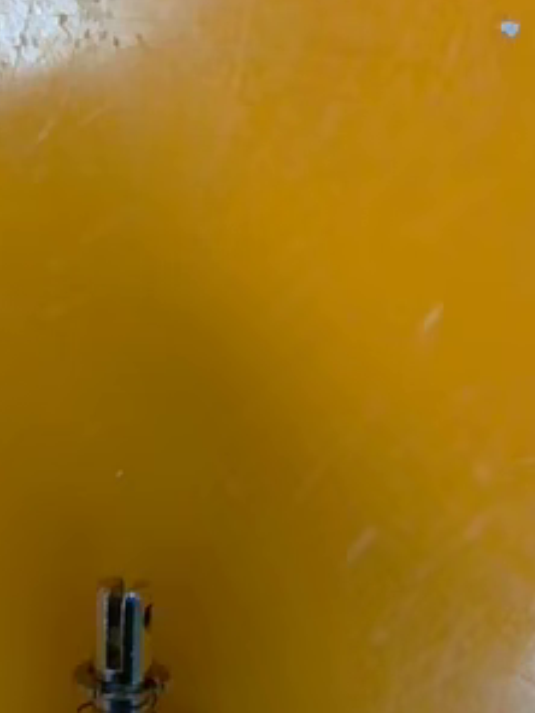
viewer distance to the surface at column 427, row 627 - 10 cm.
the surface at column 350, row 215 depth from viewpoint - 10 cm.
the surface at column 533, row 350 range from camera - 10 cm.
